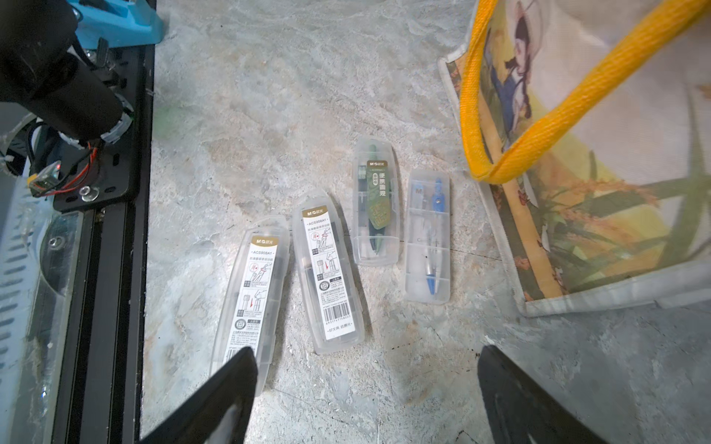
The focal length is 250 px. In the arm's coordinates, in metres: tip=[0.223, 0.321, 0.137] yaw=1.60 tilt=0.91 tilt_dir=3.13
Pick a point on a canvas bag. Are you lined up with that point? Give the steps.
Canvas bag: pixel (586, 93)
Going straight down, the gripper lands at: (354, 354)
Error right in the image ~ 0.101 m
Error up in the image ~ 0.105 m
Image right, in the arm's axes = (cos(yaw), sin(yaw)) = (cos(1.60), sin(1.60)) = (-0.029, 1.000)
Image up, in the arm's axes = (-sin(yaw), cos(yaw)) = (-1.000, -0.029)
Move = error right * image right + error up * image up = 0.101 * (-0.029, 1.000) + 0.105 * (-1.000, -0.029) = (-0.108, 0.098) m
Goal = tip + move = (0.223, 0.321) + (-0.108, 0.098) = (0.115, 0.419) m
Length of the move = sqrt((-0.108)**2 + 0.098**2) = 0.146 m
Lined up (within 0.02 m)? 0.146 >= 0.02, so no
